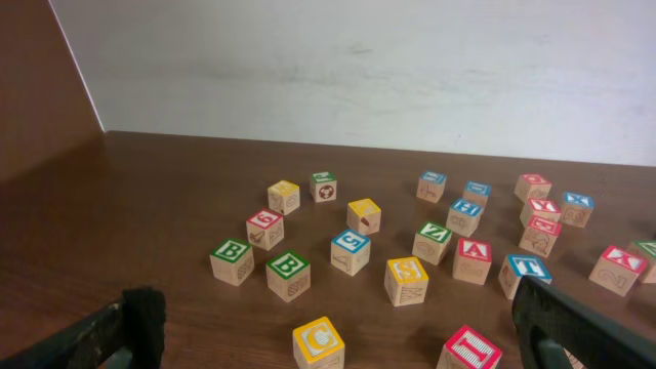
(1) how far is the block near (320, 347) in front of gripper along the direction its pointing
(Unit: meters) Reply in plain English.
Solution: Measured along the approach axis, the fingertips are short of the block near (320, 347) by 0.091 meters.
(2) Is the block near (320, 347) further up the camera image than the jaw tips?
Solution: No.
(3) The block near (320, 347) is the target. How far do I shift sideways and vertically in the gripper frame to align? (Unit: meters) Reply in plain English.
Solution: The sideways and vertical offset from the gripper's axis to the block near (320, 347) is 0.006 meters to the left and 0.136 meters down.
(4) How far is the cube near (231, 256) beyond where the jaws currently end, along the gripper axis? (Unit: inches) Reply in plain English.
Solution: Ignoring sideways offset, the cube near (231, 256) is ahead of the fingertips along the approach axis by 7.3 inches.
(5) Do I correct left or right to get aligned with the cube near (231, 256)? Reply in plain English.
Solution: With the gripper as reference, the cube near (231, 256) sits to the left.
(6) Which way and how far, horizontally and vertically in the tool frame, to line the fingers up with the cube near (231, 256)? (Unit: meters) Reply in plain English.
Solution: Aligning the claw with the cube near (231, 256) in the end effector's frame takes 0.093 meters to the left and 0.129 meters down.
